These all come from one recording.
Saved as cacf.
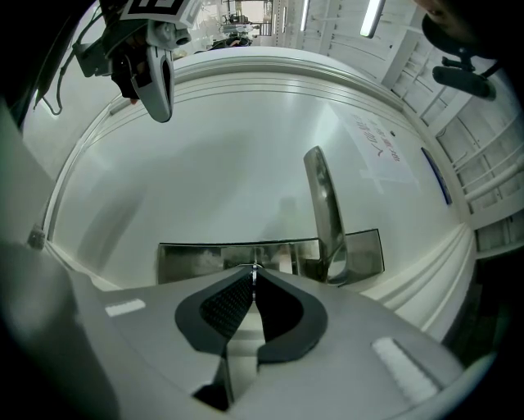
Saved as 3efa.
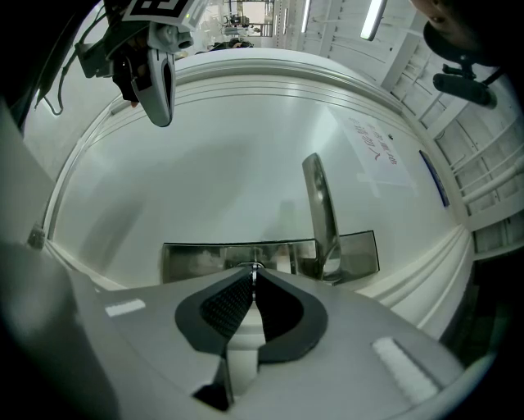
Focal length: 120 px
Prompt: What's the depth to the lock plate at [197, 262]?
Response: I'd estimate 0.145 metres.

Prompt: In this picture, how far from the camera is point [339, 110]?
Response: About 0.309 metres from the camera.

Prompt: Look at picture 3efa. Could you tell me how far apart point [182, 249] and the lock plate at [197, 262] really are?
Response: 0.030 metres

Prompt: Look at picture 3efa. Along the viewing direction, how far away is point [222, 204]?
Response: The depth is 0.179 metres.

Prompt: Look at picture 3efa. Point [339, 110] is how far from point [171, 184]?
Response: My estimate is 0.524 metres.

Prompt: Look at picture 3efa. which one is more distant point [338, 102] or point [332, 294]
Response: Point [338, 102], I'd say.

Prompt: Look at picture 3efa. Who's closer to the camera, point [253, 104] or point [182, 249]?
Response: It looks like point [182, 249] is nearer.

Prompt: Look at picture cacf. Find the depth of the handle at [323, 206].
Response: It's 0.103 metres away.

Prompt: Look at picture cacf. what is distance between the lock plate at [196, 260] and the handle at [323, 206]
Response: Just about 0.159 metres.

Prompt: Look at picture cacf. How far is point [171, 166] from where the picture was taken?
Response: About 0.195 metres from the camera.

